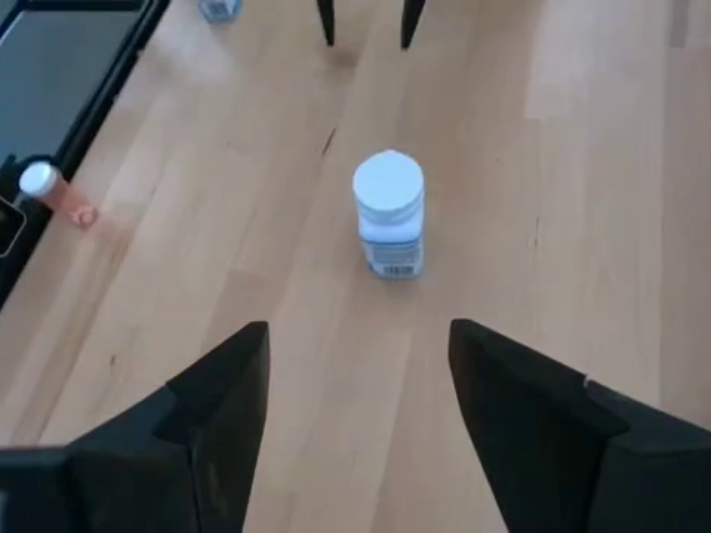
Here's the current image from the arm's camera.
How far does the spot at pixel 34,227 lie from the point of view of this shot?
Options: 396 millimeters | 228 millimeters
396 millimeters
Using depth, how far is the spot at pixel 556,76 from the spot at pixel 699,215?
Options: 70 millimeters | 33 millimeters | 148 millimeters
148 millimeters
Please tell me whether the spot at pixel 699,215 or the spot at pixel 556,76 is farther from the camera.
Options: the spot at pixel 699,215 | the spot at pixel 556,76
the spot at pixel 556,76
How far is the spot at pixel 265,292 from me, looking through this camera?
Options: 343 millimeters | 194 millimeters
343 millimeters
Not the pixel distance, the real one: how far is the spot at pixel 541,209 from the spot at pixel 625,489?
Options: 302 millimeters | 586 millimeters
302 millimeters
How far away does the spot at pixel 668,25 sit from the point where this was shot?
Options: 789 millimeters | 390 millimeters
390 millimeters
